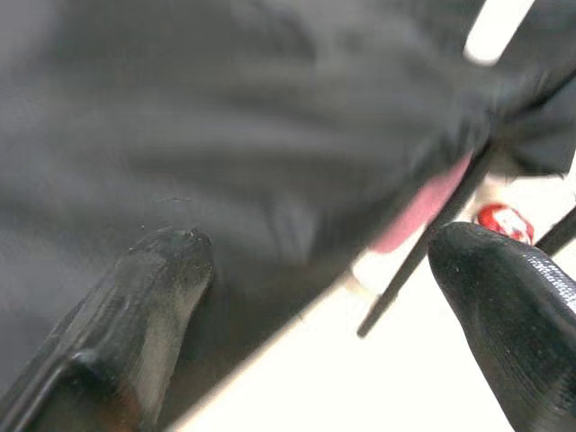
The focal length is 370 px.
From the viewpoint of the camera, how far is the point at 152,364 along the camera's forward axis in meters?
0.065

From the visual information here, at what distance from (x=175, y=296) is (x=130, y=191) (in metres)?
0.055

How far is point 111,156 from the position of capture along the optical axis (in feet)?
0.389

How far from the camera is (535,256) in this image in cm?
7.0

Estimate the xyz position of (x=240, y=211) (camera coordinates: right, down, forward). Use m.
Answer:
(-0.017, -0.001, 0.126)

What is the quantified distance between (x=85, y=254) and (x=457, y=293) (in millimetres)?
98

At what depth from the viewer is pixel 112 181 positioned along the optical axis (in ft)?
0.376

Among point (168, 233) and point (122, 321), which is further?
point (168, 233)

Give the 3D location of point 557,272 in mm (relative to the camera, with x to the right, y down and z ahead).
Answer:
(47, 10, 65)

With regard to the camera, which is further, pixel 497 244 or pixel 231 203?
pixel 231 203

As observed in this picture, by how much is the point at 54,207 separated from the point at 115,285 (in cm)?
5.8

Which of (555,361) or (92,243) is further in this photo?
(92,243)

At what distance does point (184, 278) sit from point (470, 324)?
64 mm

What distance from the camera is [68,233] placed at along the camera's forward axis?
0.103 m

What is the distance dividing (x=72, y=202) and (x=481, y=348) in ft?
0.374

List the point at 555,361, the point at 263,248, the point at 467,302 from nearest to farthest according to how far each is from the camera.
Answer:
the point at 555,361 → the point at 467,302 → the point at 263,248

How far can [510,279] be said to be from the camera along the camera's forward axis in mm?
70

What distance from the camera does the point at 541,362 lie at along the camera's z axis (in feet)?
0.200

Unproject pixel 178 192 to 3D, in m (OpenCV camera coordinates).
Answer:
(-0.037, -0.008, 0.121)

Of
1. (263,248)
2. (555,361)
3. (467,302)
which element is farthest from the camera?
(263,248)

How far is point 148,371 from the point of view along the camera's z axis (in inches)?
2.50

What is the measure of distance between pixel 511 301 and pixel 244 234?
0.262ft

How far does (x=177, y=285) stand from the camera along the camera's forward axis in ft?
0.248
